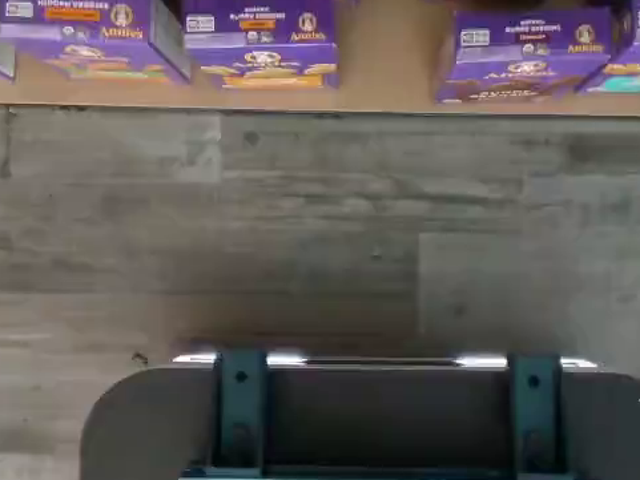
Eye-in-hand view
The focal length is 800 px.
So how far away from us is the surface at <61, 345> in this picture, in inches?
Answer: 40.0 in.
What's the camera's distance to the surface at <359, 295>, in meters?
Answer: 0.997 m.
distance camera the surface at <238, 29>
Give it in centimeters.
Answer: 73.6 cm.
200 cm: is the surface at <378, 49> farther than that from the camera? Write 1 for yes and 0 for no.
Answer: 0
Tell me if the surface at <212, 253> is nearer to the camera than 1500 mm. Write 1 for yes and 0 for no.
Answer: 1
